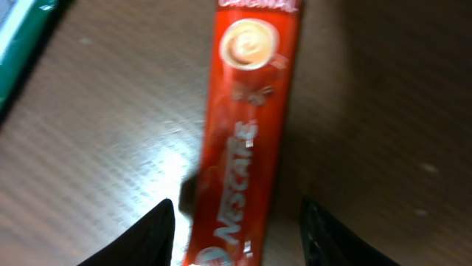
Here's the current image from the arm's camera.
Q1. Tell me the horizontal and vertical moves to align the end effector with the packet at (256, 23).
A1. Translate 8 millimetres to the right and 71 millimetres up.

